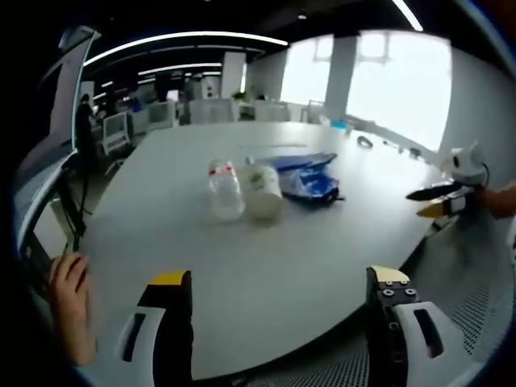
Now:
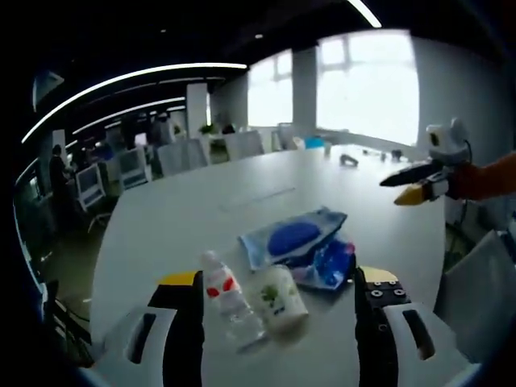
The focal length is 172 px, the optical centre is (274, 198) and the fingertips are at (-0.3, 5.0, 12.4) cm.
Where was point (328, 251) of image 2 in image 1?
[315, 176]
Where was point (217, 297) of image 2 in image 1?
[215, 175]
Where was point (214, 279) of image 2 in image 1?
[217, 166]
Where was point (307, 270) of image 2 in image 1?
[291, 178]
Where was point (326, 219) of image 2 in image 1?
[320, 157]
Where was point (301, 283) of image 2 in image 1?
[284, 191]
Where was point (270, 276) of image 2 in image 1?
[260, 168]
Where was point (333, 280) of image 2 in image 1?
[312, 193]
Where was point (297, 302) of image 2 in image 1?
[274, 187]
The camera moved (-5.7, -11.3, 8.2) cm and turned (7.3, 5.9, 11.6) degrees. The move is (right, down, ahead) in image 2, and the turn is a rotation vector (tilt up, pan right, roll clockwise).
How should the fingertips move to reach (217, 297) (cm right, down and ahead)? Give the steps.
Match in image 1: (215, 175)
Lens distortion: too large to triangulate
Depth ≈ 19.2 cm
Right of the camera ≈ -7.6 cm
Down from the camera ≈ 13.2 cm
Offset = (right, down, depth) − fingertips = (-7.6, 13.2, 19.2) − (-0.3, 5.0, 12.4) = (-7.3, 8.2, 6.8) cm
Between the fingers? no
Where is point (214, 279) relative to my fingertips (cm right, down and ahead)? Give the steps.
Match in image 1: (217, 166)
Lens distortion: too large to triangulate
Depth ≈ 21.8 cm
Right of the camera ≈ -8.8 cm
Down from the camera ≈ 11.6 cm
Offset = (right, down, depth) − fingertips = (-8.8, 11.6, 21.8) − (-0.3, 5.0, 12.4) = (-8.5, 6.6, 9.4) cm
Between the fingers? no
